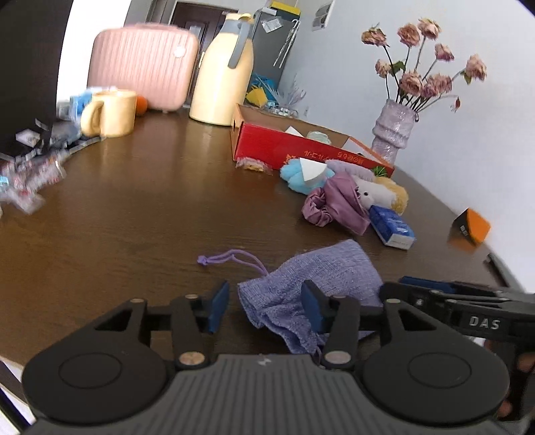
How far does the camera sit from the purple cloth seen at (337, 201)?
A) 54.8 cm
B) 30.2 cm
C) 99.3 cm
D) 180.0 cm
B)
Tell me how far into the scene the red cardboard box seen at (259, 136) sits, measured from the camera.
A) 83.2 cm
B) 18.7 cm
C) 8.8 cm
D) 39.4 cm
D)
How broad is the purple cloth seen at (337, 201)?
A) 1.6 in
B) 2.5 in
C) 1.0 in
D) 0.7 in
B)
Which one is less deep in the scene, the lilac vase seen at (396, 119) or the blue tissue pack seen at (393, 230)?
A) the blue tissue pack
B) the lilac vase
A)
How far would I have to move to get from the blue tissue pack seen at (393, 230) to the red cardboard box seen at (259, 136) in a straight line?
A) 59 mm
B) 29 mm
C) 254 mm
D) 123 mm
C)
